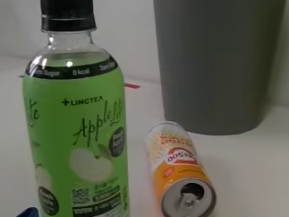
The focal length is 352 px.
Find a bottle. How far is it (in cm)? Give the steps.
Location: (78, 147)
Edge pixels: (30, 146), (126, 134)
Span in pixels = sqrt((126 - 30)^2 + (146 - 134)^2) = 97 px
Actual span ≈ 6.0 cm
Depth = focal length * actual span / span in pixels = 352 * 6.0 / 97 = 21.8 cm
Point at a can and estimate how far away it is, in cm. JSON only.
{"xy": [179, 185], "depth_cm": 30.5}
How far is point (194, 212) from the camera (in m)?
0.320
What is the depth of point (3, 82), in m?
0.719
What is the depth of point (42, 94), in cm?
19.7
